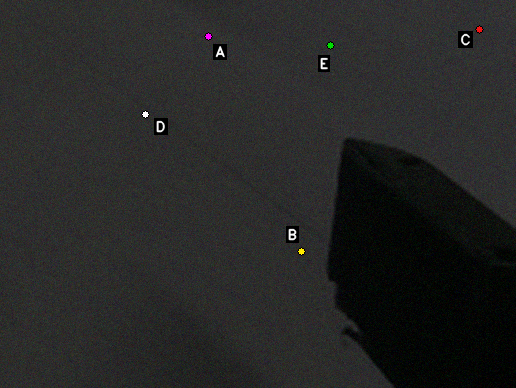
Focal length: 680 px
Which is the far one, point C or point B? point C
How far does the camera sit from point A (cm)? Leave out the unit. 19.0
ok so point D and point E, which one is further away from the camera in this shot point E
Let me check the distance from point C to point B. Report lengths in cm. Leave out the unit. 10.0
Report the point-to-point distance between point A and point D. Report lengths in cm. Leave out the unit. 3.5
